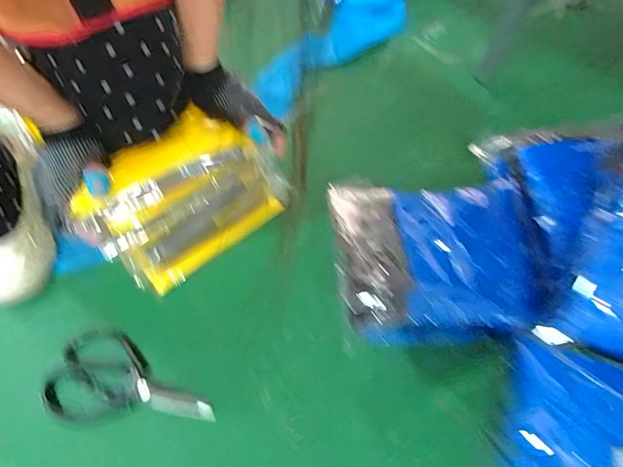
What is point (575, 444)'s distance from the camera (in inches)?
14.20

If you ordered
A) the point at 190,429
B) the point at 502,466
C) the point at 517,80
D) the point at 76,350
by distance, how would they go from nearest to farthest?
the point at 502,466 → the point at 190,429 → the point at 76,350 → the point at 517,80

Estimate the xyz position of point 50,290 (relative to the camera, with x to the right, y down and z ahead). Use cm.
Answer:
(-35.1, 7.6, 51.7)

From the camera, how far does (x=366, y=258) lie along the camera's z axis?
449 millimetres

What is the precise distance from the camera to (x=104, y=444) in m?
0.424

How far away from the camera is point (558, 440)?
0.368m

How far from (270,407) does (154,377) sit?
14.2 centimetres

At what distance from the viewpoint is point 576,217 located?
0.457 metres

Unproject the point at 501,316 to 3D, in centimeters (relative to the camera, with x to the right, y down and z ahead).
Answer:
(22.5, 9.8, 44.4)

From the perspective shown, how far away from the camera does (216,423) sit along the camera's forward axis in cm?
43.1

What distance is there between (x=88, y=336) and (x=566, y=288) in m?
0.594

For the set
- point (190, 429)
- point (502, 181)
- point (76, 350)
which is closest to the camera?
point (190, 429)

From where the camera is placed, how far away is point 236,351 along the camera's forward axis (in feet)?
1.582

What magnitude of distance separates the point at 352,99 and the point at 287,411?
23.43 inches

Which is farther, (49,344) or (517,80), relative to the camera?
(517,80)

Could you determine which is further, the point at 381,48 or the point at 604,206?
the point at 381,48

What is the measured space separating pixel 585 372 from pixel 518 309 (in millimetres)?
88

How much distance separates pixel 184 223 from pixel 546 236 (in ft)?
1.547

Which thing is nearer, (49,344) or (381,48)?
(49,344)

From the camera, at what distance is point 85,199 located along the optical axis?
1.265ft

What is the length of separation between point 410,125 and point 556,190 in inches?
11.58

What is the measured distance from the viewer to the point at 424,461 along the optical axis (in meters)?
0.400

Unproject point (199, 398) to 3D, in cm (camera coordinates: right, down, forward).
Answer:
(-13.0, 19.2, 44.3)
